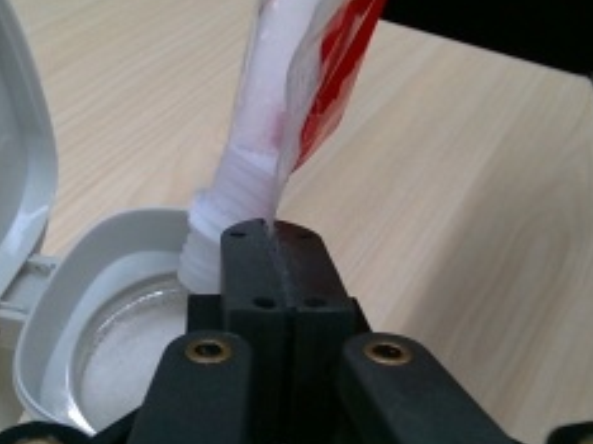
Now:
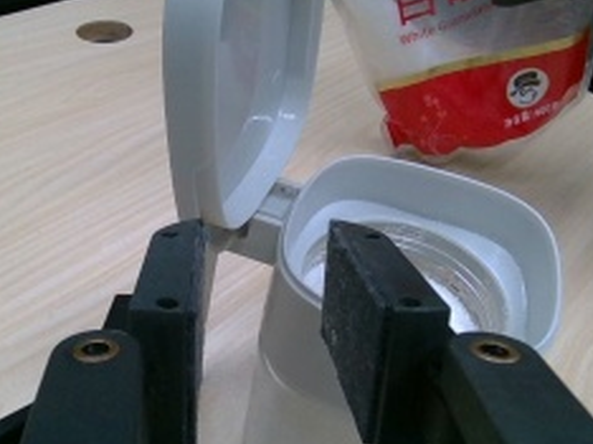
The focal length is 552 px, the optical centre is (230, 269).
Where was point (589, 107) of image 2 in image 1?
[454, 60]
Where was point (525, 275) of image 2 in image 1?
hidden
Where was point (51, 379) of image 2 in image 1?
on the gripper
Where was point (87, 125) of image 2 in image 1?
out of view
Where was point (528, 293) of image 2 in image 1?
hidden
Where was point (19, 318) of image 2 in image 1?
out of view
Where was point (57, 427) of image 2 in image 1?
on the gripper
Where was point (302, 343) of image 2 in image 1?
out of view
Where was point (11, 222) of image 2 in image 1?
out of view
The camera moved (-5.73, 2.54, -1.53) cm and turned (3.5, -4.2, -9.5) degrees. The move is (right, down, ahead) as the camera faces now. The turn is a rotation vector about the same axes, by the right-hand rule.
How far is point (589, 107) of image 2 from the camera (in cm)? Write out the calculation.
Same point in image 1: (454, 60)
Lens distortion: small
With the camera's turn undone = (454, 60) rotated by (-3.5, 4.2, 9.5) degrees = (527, 134)
Disparity in x = 527 − 589 = -62 px
Pixels from centre = 527 − 230 = 297 px
Depth = (focal length × move right − pixels from centre × move ahead) / disparity = (552 × (-5.73) − 297 × (-1.53)) / (-62) = (-3162.96 − (-454.41)) / (-62) = -2708.55 / (-62) = 43.7 cm
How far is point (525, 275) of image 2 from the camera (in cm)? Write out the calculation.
Same point in image 1: hidden, so can't triangulate
Estimated depth ≈ 16.2 cm
